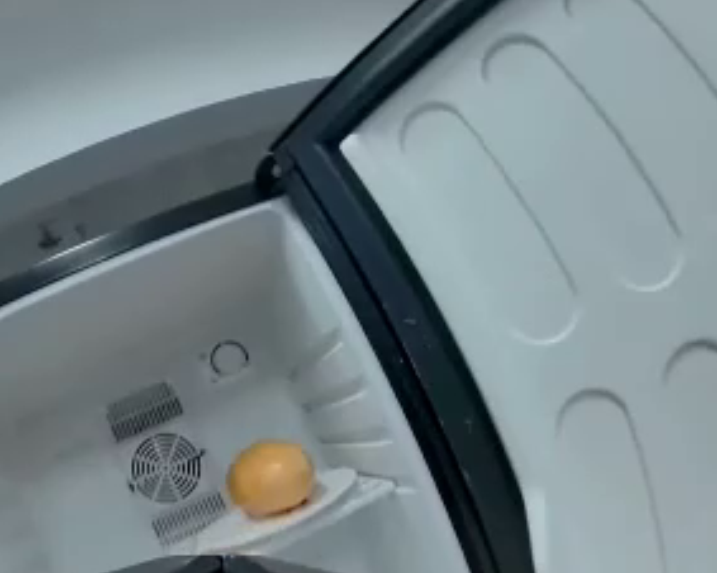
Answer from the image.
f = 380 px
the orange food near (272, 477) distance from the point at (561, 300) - 9.7 inches
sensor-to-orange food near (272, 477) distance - 11.4 inches
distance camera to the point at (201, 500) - 14.2 inches
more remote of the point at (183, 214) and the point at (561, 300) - the point at (183, 214)
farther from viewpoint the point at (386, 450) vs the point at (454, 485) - the point at (386, 450)
